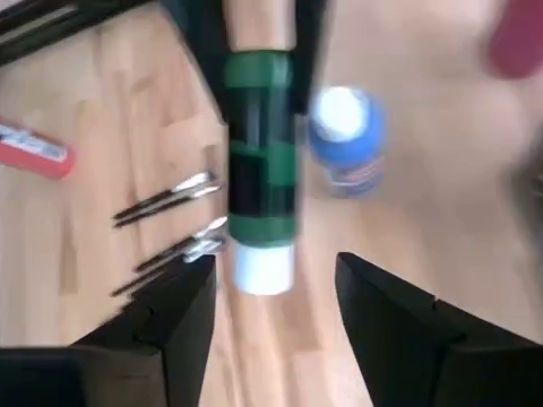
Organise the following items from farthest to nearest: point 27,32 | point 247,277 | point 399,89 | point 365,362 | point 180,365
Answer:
1. point 27,32
2. point 399,89
3. point 247,277
4. point 365,362
5. point 180,365

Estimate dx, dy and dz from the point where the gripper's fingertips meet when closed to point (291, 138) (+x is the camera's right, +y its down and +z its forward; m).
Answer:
(0.004, -0.045, 0.037)

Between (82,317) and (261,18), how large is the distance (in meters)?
0.407

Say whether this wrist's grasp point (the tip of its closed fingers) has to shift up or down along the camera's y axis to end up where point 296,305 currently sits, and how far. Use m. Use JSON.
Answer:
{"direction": "down", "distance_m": 0.081}

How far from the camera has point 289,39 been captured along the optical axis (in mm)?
411

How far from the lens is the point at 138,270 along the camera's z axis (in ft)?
1.327

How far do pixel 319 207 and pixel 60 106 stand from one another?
37.4 cm

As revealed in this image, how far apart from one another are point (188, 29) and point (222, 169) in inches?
10.51

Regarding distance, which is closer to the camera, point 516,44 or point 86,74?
point 516,44

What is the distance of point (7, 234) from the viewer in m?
0.462

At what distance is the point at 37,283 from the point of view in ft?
1.433

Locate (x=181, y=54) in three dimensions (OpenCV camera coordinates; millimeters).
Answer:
(-111, -182, 443)

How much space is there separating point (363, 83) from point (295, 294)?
0.225 m

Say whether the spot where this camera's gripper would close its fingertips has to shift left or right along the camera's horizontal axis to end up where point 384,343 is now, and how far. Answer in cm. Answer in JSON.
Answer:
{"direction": "right", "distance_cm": 2.0}

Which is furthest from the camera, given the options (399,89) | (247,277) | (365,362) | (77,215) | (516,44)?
(77,215)

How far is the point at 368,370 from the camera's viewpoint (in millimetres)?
86

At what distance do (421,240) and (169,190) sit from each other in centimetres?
26.7

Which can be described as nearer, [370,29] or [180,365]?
[180,365]

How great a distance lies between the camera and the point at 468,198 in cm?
34.1

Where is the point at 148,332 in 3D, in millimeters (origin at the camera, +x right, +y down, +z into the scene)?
(-20, 21, 59)

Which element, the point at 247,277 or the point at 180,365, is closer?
the point at 180,365

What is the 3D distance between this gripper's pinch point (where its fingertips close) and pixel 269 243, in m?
0.045

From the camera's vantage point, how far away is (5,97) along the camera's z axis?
50.6cm

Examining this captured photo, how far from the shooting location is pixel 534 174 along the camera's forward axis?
0.330 metres

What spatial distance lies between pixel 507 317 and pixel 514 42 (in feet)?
0.747

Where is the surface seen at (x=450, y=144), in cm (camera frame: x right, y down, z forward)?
(16.7, -5.5, 35.3)

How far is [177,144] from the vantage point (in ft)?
1.387
